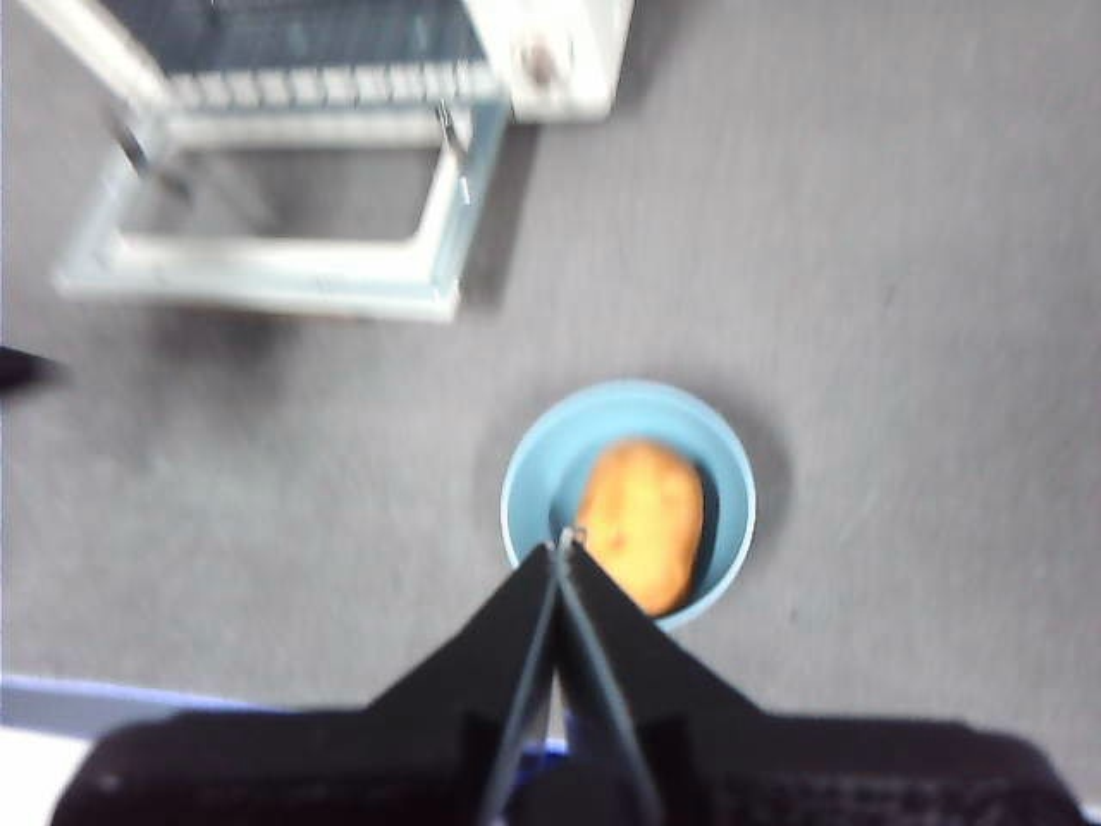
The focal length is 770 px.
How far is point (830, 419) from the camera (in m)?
0.41
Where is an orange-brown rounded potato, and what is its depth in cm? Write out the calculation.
Location: (640, 515)
Endpoints: (579, 513), (698, 538)
Apparent size = sqrt((698 - 579)^2 + (538 - 513)^2) = 122 px
Real size ≈ 5.7 cm
Distance = focal length * real size / apparent size = 770 * 5.7 / 122 = 36.0 cm
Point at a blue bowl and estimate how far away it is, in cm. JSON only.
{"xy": [556, 455], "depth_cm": 40.1}
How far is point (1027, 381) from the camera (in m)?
0.40
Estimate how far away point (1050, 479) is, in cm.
37.9
